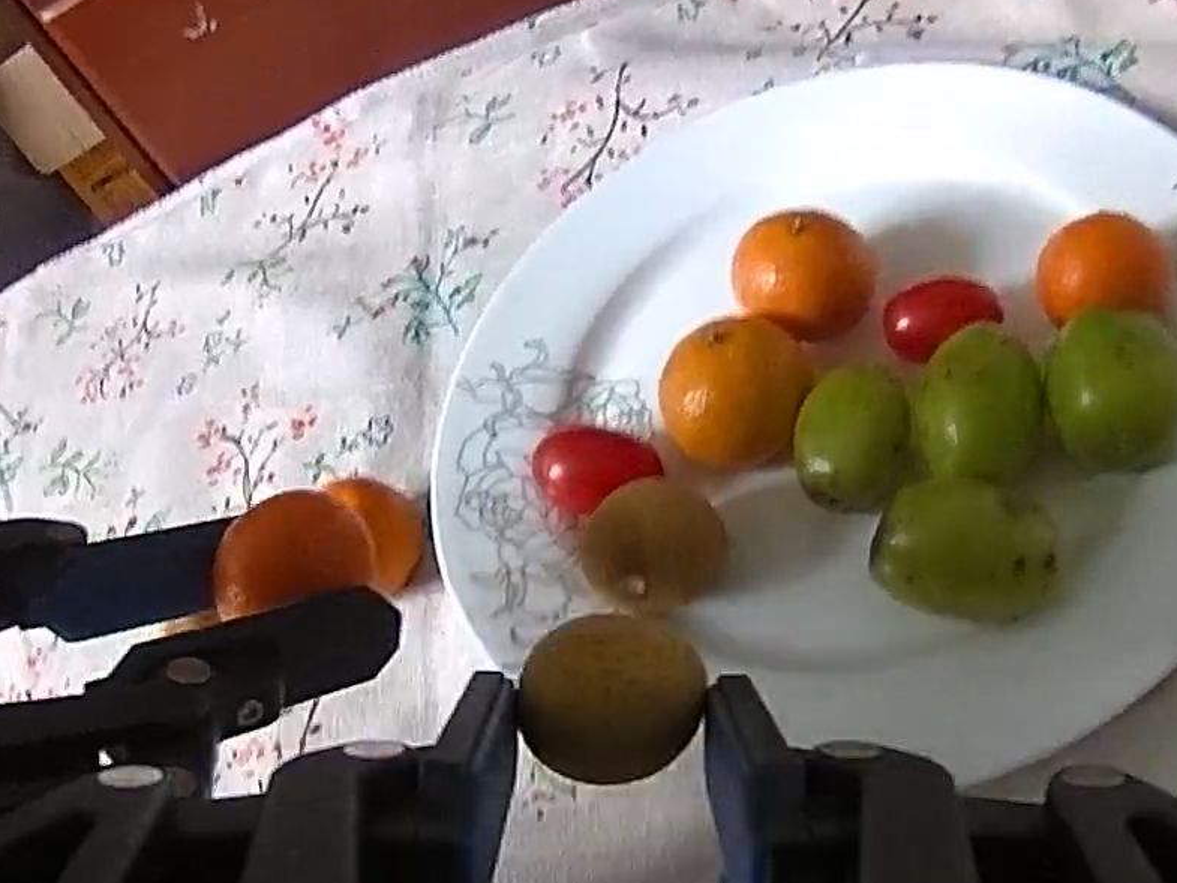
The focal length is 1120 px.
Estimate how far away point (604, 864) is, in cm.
21.6
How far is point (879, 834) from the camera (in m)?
0.082
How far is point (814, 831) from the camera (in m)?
0.096
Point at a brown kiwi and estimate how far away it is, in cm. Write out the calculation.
Location: (606, 685)
Edges: (612, 615), (612, 783)
Apparent span = 783 - 615 = 168 px
Actual span: about 2.1 cm
Distance from the camera = focal length * actual span / apparent span = 1120 * 2.1 / 168 = 14.0 cm
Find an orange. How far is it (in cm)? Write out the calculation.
Location: (732, 381)
Edges: (705, 465), (760, 316)
Apparent span = sqrt((760 - 705)^2 + (465 - 316)^2) = 159 px
Actual span: about 3.5 cm
Distance from the camera = focal length * actual span / apparent span = 1120 * 3.5 / 159 = 24.7 cm
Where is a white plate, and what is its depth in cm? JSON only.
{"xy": [957, 171], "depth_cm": 27.6}
